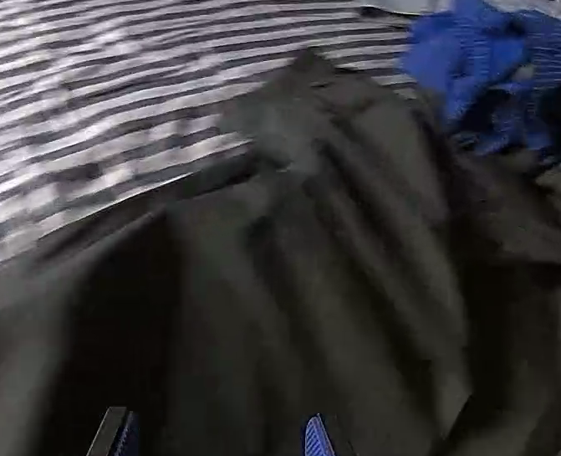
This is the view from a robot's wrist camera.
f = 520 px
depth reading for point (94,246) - 245 mm
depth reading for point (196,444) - 198 mm
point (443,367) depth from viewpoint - 248 mm
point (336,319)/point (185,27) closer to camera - point (336,319)
